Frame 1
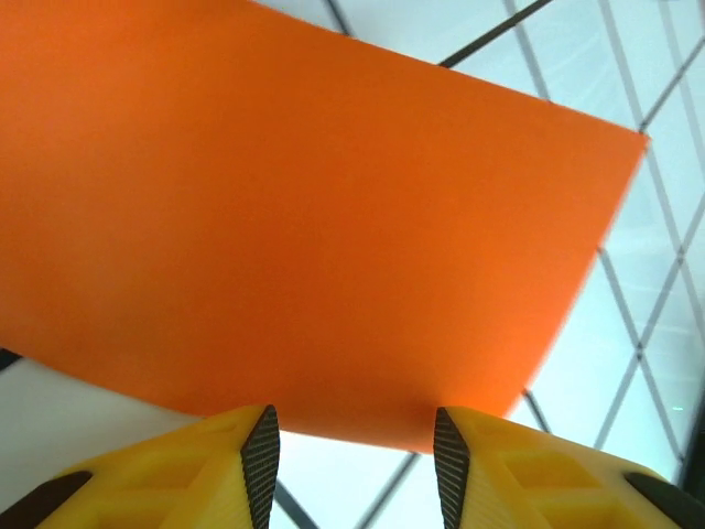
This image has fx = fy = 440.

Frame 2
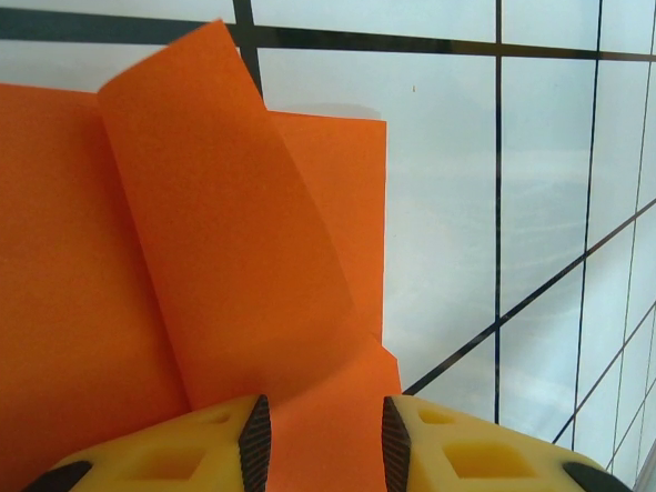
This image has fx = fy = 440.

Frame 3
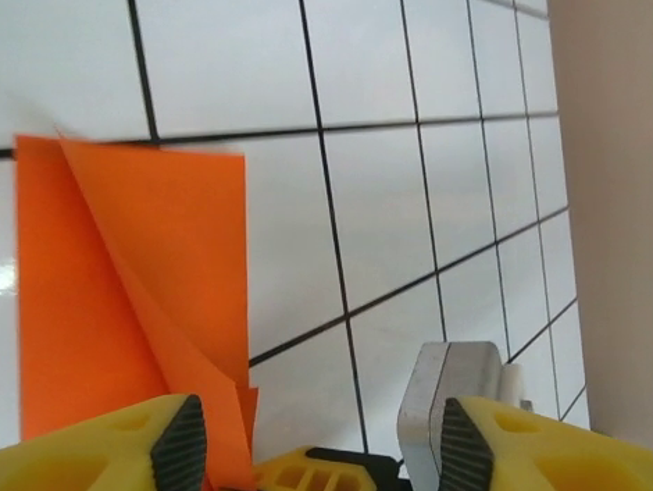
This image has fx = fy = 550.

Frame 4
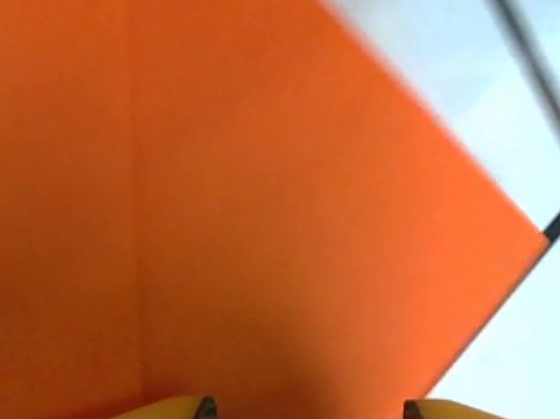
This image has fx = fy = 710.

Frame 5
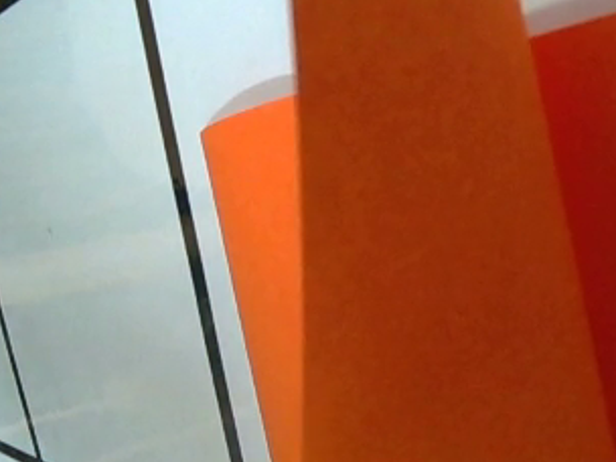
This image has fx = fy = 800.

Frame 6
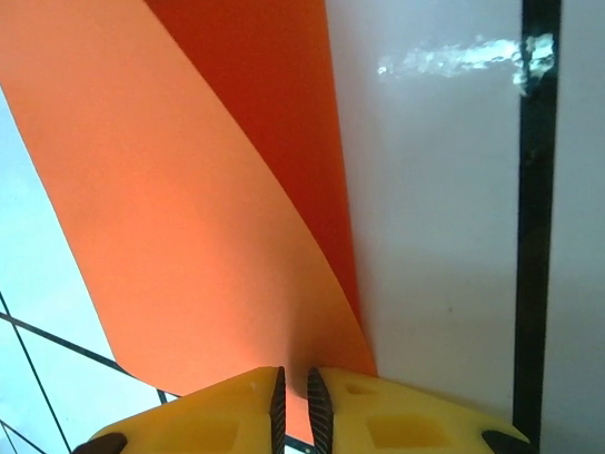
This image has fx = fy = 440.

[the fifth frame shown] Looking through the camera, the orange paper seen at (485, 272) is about 2.6 inches away.
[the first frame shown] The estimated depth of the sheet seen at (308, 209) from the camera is 3.7 inches.
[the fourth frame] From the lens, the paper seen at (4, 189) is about 3.4 inches away.
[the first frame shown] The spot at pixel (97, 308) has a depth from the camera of 3.4 inches.
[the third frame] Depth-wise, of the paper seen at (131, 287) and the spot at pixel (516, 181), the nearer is the paper seen at (131, 287).
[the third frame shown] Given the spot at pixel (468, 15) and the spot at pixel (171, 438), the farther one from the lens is the spot at pixel (468, 15).
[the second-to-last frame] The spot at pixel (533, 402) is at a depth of 2.7 inches.
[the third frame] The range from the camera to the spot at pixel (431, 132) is 14.7 inches.
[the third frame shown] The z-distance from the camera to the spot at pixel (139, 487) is 2.6 inches.
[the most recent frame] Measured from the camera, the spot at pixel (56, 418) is 8.2 inches away.
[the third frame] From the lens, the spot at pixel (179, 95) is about 8.6 inches away.
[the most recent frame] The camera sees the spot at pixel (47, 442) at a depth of 9.2 inches.
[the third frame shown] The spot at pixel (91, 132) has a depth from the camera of 7.5 inches.
